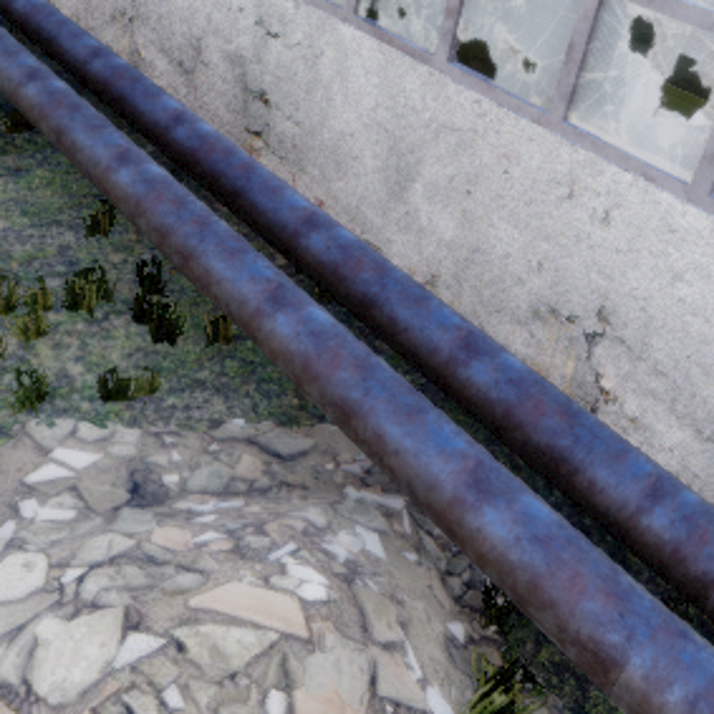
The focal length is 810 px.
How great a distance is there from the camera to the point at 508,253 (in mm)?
7062

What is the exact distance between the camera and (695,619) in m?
6.36

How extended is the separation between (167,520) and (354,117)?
14.2 feet

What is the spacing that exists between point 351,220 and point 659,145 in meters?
3.28

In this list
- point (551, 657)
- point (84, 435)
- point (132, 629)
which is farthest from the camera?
point (84, 435)

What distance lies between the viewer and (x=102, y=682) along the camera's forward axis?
14.5 ft

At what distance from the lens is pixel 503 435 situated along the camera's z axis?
20.0 ft

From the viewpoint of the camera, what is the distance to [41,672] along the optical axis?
4563mm

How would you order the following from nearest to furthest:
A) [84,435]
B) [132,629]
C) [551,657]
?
[132,629] < [551,657] < [84,435]

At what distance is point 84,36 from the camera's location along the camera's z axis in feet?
32.6

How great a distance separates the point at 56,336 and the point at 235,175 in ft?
7.32

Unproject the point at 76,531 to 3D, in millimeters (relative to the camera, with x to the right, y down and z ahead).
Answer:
(-1839, 1074, 5742)

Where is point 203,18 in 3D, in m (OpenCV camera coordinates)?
(-1.91, -4.21, 9.46)

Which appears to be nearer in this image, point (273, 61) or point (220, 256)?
point (220, 256)

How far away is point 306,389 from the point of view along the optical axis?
6133mm

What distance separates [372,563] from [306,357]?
1.48m

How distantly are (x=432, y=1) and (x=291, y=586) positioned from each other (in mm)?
6059

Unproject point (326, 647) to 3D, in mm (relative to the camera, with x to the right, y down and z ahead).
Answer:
(-150, 1489, 4732)

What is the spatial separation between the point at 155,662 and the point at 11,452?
272 cm

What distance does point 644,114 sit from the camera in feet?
22.2

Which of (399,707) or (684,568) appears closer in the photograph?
(399,707)

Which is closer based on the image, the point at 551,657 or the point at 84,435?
the point at 551,657

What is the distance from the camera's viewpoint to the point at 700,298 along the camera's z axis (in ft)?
19.1
